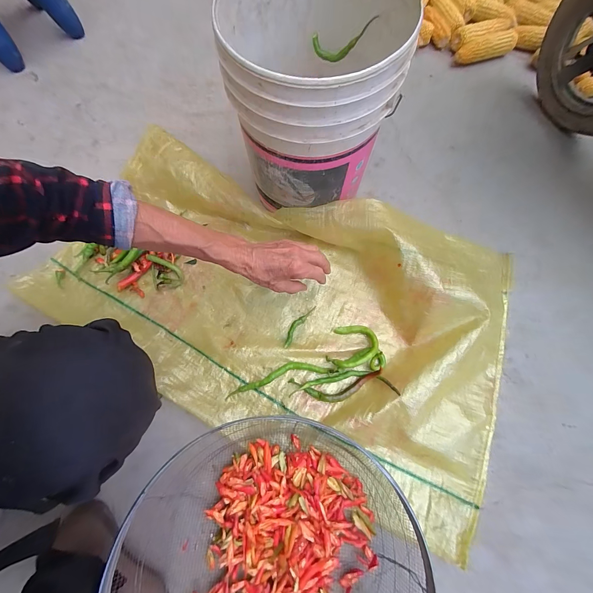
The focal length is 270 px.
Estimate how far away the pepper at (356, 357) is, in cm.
56.8
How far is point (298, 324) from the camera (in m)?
0.584
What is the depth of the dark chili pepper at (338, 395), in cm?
54.9
